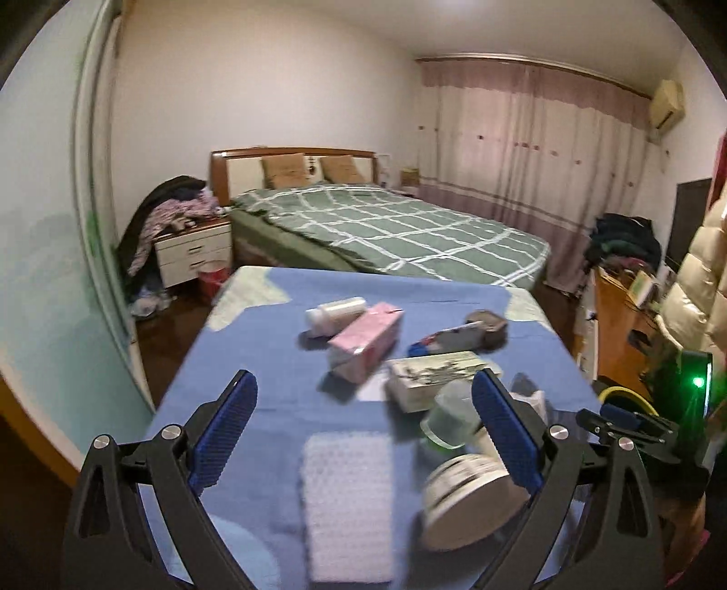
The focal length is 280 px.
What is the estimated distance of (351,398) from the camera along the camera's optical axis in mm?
313

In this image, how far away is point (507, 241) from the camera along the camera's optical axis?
68.22 inches

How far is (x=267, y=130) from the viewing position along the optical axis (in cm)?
210.9

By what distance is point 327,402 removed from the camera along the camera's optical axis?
0.304 m

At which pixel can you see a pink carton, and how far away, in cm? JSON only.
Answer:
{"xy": [366, 339], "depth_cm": 33.2}

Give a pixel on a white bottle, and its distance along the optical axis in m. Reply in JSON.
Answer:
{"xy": [336, 313], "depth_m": 0.393}

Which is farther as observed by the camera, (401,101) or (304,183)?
(401,101)

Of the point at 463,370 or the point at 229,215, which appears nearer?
the point at 463,370

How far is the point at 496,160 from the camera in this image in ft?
8.787

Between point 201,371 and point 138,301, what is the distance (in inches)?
71.03

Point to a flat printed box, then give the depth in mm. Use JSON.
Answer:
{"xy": [435, 374], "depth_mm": 297}

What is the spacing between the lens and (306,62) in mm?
1979

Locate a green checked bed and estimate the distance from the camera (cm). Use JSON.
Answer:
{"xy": [400, 226], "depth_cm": 178.3}

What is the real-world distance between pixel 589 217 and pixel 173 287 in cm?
389.2

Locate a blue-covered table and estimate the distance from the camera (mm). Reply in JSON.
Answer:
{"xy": [273, 346], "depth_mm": 378}

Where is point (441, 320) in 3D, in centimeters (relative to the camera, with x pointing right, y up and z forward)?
(13.9, -3.7, 46.7)

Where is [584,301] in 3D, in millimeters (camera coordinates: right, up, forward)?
(1696, -15, 1622)

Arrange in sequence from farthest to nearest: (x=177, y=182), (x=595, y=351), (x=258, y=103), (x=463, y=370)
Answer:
1. (x=258, y=103)
2. (x=177, y=182)
3. (x=595, y=351)
4. (x=463, y=370)

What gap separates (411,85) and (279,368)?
405.3cm

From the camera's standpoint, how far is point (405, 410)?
0.901 ft

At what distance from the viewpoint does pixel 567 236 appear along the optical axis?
231.9 cm

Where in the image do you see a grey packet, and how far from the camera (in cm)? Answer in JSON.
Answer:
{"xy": [447, 339], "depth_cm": 38.3}

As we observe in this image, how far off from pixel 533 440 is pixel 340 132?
10.401 ft
